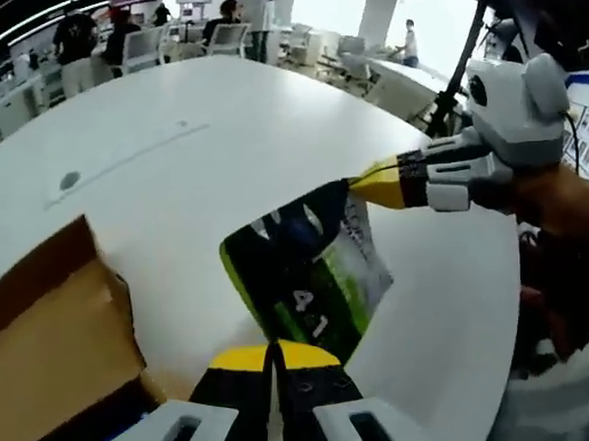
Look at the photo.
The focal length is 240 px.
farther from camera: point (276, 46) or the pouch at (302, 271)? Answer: Point (276, 46).
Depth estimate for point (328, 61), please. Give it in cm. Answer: Approx. 358.8 centimetres.
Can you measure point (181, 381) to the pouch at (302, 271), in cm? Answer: Approx. 12.0 centimetres.
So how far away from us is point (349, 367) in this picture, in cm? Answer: Approx. 16.2 centimetres.
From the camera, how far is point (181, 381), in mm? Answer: Approx. 132 millimetres.
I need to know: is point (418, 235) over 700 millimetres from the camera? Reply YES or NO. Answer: NO.
